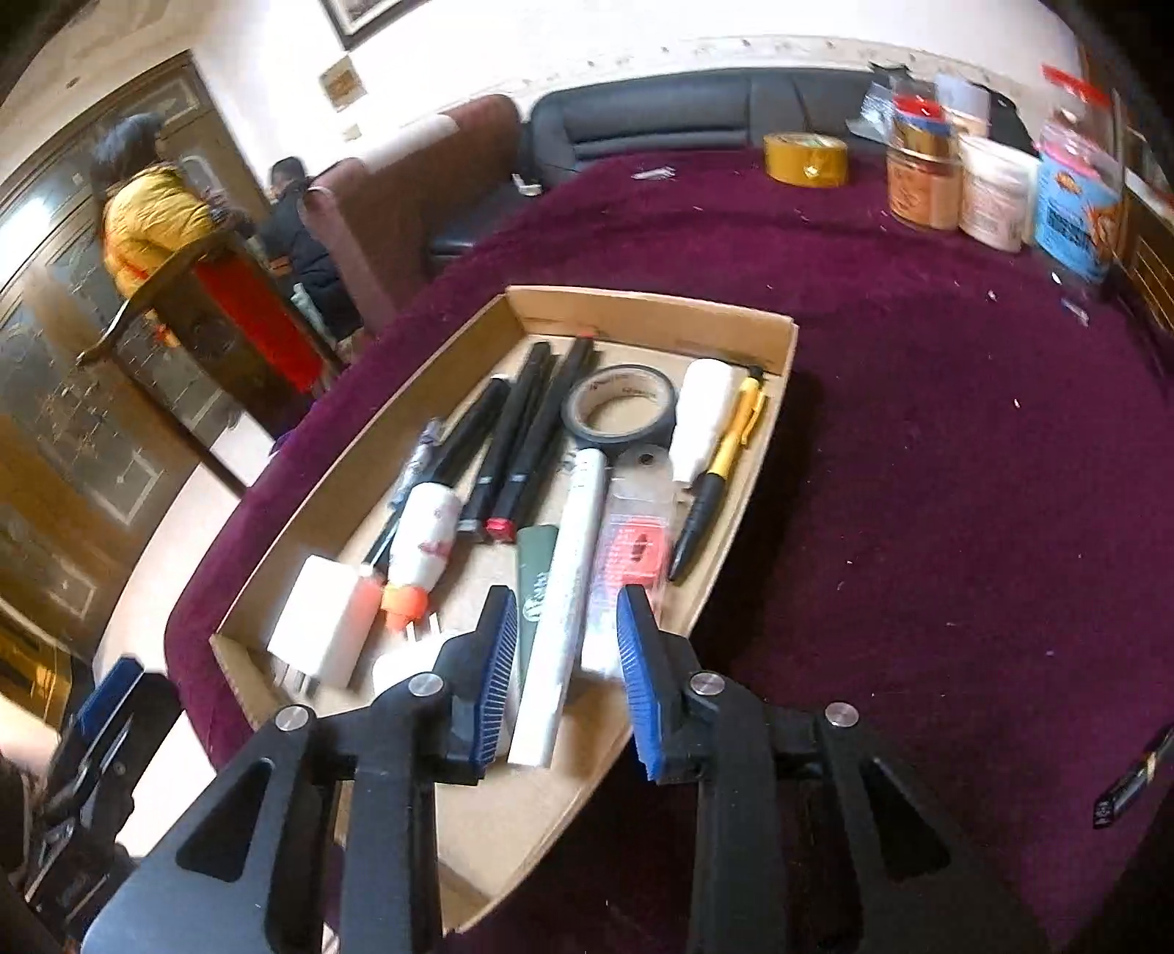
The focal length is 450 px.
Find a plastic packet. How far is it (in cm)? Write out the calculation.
Pixel: (633, 544)
Endpoints: (595, 556), (666, 568)
Size in the image = √((666 - 595)² + (568 - 556)²) = 72 px
Real size ≈ 3.0 cm
Depth = focal length · real size / size in the image = 450 · 3.0 / 72 = 18.8 cm
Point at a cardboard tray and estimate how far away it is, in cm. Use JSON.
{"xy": [495, 829], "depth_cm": 13.3}
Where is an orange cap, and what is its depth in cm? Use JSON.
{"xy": [405, 604], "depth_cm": 18.8}
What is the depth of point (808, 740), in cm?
6.1
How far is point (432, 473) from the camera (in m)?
0.237
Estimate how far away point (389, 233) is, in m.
1.139
